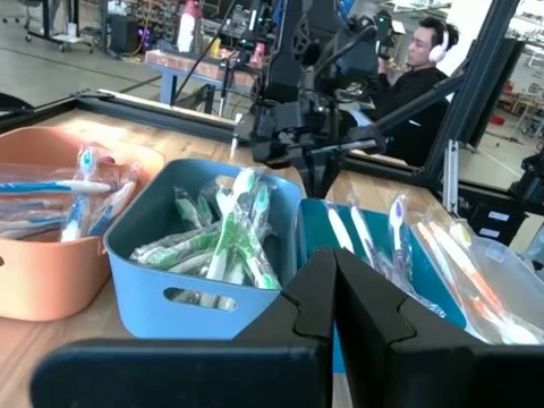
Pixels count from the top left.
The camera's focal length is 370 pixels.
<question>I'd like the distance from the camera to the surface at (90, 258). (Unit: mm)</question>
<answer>About 269 millimeters.</answer>
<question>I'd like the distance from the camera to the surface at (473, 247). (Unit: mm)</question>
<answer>About 397 millimeters.</answer>
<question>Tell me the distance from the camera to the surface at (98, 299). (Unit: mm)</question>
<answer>About 314 millimeters.</answer>
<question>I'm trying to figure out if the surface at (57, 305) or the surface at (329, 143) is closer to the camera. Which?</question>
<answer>The surface at (57, 305).</answer>
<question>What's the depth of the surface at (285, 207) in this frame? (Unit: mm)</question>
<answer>About 418 millimeters.</answer>
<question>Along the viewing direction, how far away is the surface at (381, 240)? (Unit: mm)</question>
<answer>About 412 millimeters.</answer>
